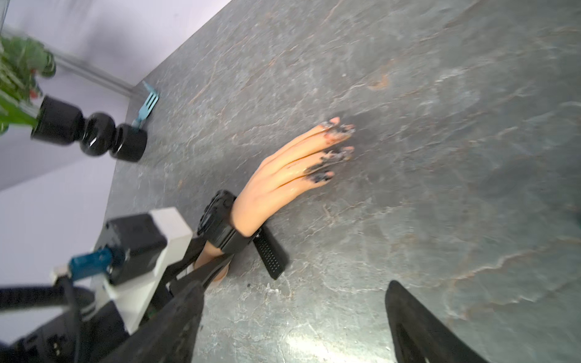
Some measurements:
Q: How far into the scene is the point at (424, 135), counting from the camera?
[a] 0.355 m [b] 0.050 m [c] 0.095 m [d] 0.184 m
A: [d]
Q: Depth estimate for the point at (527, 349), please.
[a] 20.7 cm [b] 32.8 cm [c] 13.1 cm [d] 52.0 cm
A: [c]
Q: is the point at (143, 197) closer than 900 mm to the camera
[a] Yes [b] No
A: [a]
